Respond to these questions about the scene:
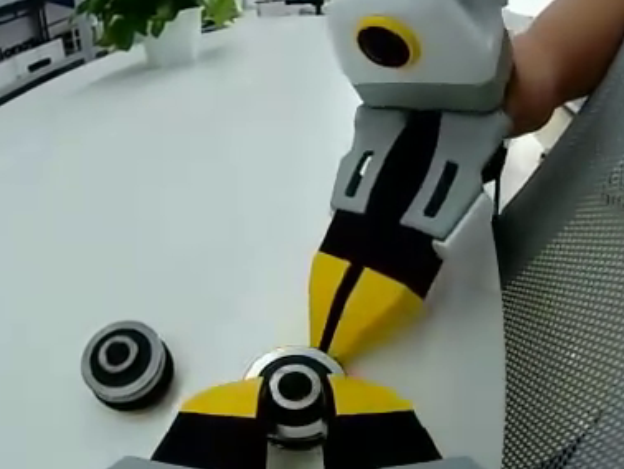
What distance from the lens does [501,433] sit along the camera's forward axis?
0.388 feet

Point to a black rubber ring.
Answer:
[294,390]

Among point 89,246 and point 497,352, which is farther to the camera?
point 89,246

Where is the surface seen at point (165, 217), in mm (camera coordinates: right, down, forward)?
(-107, -12, 239)

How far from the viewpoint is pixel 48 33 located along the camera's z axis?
5.859 feet

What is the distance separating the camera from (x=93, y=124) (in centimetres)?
41.1

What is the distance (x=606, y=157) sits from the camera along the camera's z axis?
15.3 centimetres

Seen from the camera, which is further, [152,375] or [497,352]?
[497,352]

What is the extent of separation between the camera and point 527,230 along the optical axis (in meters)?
0.212

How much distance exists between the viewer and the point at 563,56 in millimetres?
158

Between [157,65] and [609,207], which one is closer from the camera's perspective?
[609,207]

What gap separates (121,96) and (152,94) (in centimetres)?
7.7

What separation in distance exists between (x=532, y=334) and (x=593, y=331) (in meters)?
0.043

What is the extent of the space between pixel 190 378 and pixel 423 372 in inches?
4.20

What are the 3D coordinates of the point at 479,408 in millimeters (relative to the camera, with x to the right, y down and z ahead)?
(75, 79, 130)

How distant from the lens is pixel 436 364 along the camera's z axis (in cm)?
15.0

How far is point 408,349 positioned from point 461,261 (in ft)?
0.242

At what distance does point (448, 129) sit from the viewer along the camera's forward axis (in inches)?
5.43
